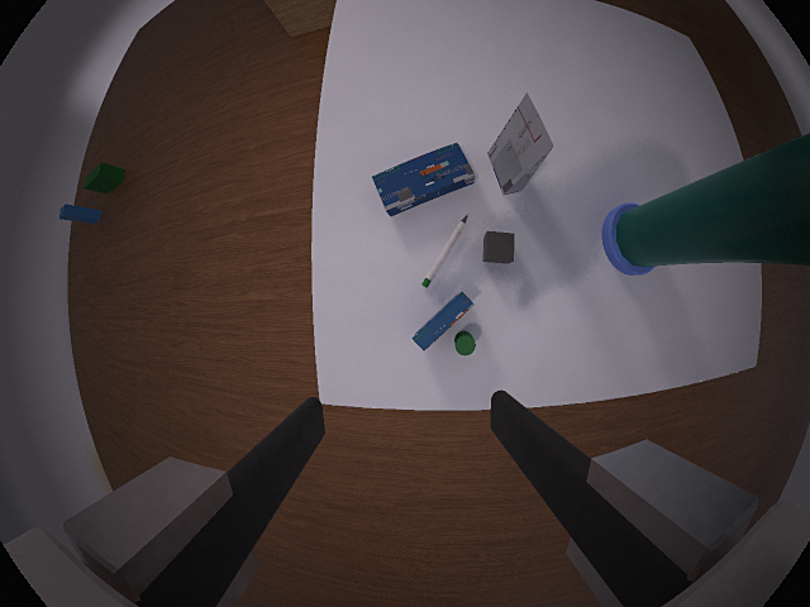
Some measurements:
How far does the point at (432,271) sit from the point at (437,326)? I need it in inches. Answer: Approximately 2.7 inches.
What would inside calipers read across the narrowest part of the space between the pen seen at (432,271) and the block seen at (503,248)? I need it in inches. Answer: Approximately 1.0 inches.
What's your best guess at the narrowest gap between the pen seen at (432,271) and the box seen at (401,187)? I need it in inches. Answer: Approximately 1.3 inches.
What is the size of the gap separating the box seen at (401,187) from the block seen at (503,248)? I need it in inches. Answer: Approximately 2.4 inches.
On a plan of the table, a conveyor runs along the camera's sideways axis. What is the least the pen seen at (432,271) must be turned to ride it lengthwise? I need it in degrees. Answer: Approximately 59 degrees.
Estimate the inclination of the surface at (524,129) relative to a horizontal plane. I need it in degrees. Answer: Approximately 78 degrees.
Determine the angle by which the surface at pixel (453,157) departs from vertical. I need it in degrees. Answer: Approximately 90 degrees.
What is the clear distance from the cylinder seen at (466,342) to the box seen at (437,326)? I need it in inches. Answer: Approximately 0.6 inches.
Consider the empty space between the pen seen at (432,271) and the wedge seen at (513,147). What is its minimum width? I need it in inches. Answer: Approximately 1.9 inches.
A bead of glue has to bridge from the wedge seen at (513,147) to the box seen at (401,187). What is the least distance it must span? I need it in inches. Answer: Approximately 1.2 inches.
